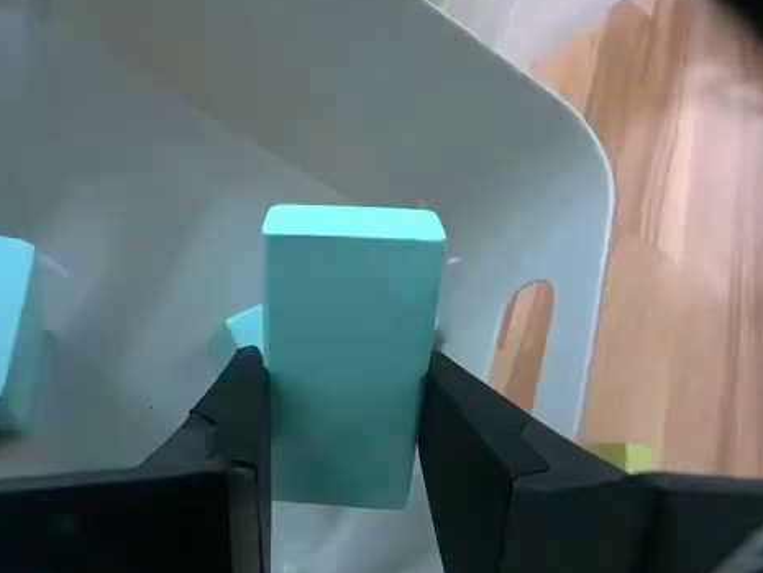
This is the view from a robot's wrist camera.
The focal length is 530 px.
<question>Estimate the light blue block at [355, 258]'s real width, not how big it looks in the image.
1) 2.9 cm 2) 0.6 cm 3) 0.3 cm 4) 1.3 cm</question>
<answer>1</answer>
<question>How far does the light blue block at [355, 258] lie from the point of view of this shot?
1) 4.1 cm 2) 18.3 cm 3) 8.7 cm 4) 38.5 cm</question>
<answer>3</answer>
